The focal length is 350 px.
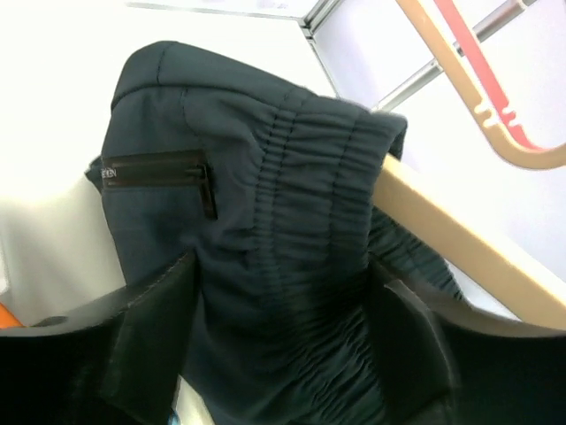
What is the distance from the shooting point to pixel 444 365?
7.4 cm

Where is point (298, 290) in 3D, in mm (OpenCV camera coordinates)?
(5, 27, 124)

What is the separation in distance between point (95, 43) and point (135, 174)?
44.4 cm

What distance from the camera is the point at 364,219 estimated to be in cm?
11.1

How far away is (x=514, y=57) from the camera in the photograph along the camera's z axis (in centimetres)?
56.9

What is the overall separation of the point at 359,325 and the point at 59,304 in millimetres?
348

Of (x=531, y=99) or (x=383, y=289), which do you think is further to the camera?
(x=531, y=99)

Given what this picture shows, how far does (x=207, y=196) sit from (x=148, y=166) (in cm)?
3.2

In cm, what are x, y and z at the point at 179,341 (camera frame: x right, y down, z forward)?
(-3.7, 4.4, 12.2)

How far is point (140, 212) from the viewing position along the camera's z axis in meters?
0.150

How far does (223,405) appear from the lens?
15.1 centimetres

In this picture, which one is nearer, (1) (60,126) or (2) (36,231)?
(2) (36,231)

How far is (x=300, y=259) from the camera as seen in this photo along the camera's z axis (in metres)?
0.121

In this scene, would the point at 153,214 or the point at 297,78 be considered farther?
the point at 297,78

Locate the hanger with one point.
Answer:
[460, 240]

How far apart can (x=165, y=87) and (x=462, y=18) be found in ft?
1.140

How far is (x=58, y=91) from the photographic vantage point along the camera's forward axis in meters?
0.426

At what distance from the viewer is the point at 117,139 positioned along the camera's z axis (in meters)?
0.146
